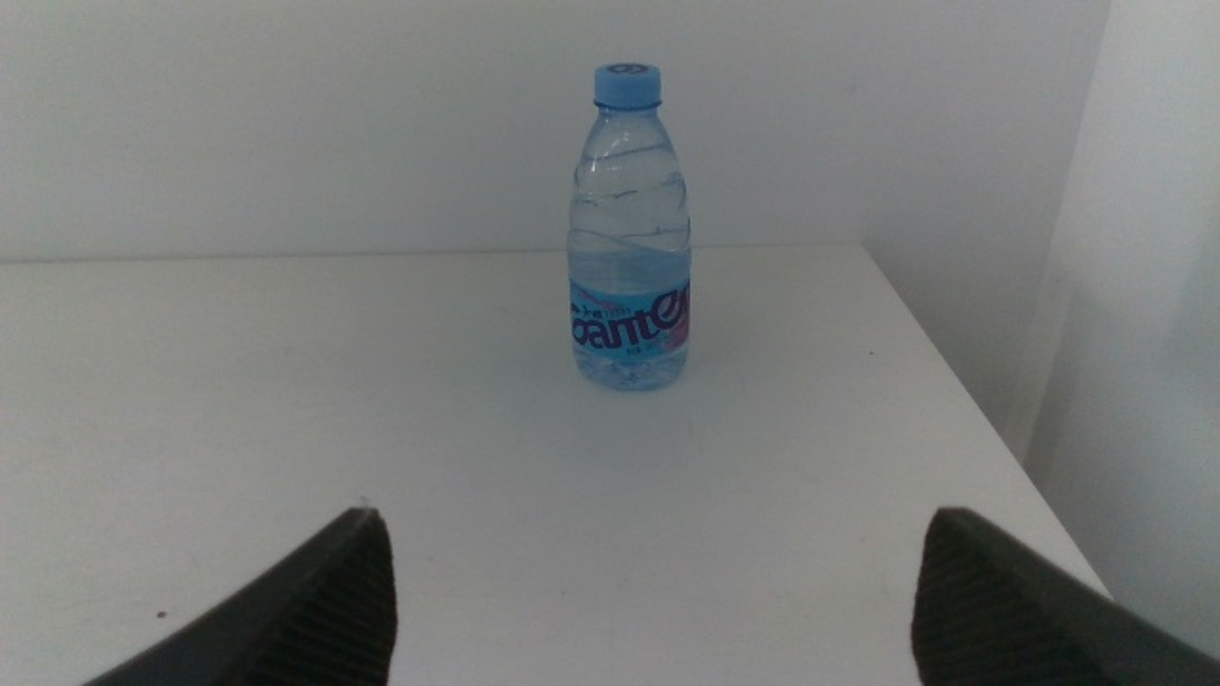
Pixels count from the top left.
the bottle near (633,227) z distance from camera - 41.8 centimeters
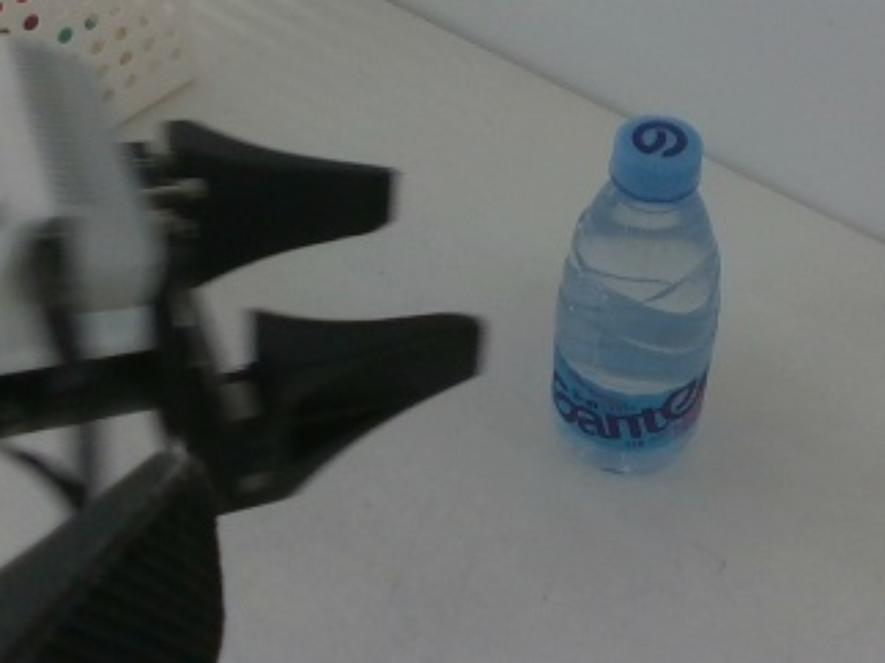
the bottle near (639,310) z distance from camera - 45.0 centimeters
